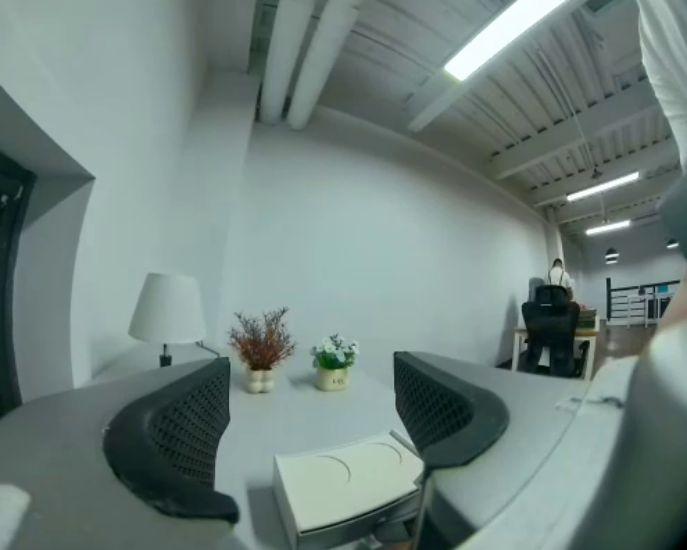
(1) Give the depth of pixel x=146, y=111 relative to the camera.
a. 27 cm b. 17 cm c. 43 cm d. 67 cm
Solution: c. 43 cm
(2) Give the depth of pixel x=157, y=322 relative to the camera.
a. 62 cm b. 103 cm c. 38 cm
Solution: c. 38 cm
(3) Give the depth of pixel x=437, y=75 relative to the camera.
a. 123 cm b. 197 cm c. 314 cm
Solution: a. 123 cm
